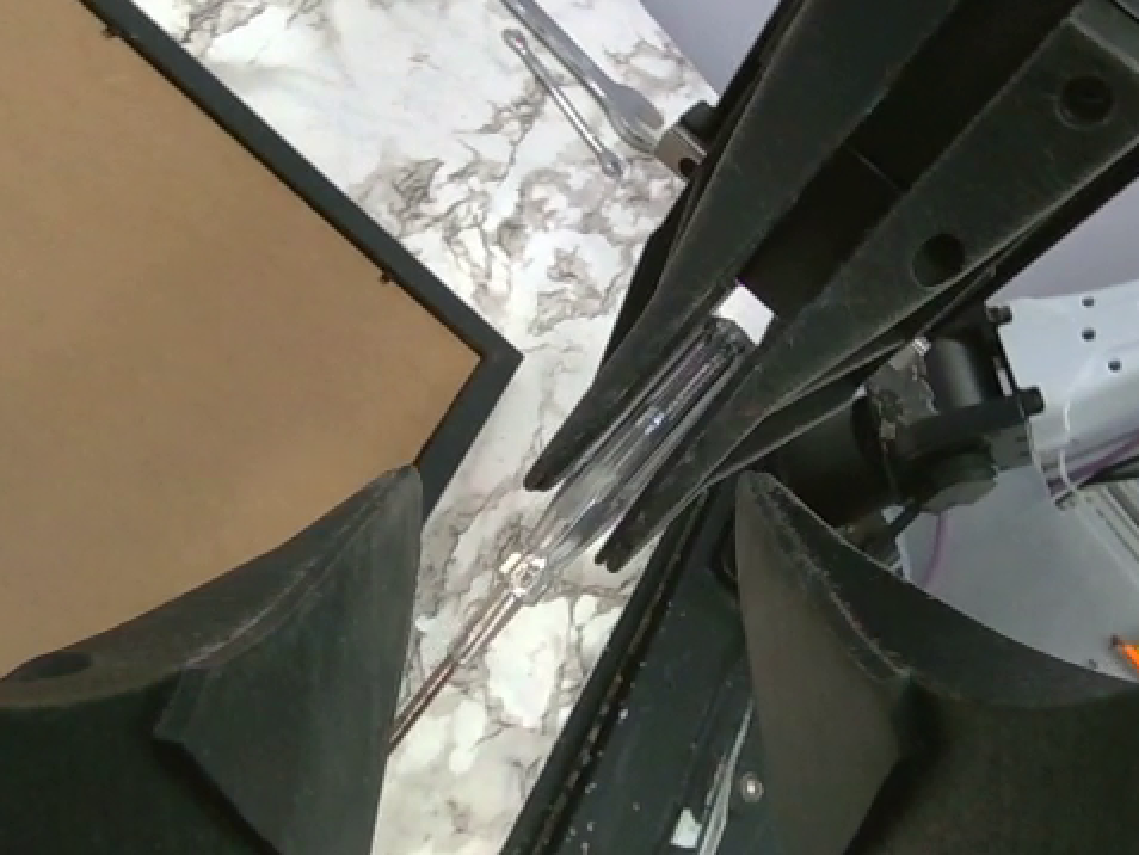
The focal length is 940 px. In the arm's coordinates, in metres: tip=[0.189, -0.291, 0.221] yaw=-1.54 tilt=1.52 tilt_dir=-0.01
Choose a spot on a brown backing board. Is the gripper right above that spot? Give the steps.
Brown backing board: at (125, 361)
Going straight down, the gripper lands at: (172, 752)
Offset right in the image ≈ -0.049 m
Offset up in the image ≈ 0.118 m
Image right, in the arm's axes = (cos(yaw), sin(yaw)) = (cos(-1.54), sin(-1.54)) = (0.031, -1.000)
Image up, in the arm's axes = (-sin(yaw), cos(yaw)) = (1.000, 0.031)
Move = offset right × image right + offset up × image up = -0.049 × (0.031, -1.000) + 0.118 × (1.000, 0.031) = (0.116, 0.053) m
Target = tip + move = (0.189, -0.291) + (0.116, 0.053) = (0.305, -0.238) m
Distance to move = √(0.116² + 0.053²) = 0.128 m
Lined up (within 0.02 m)? 0.128 ≥ 0.02, so no
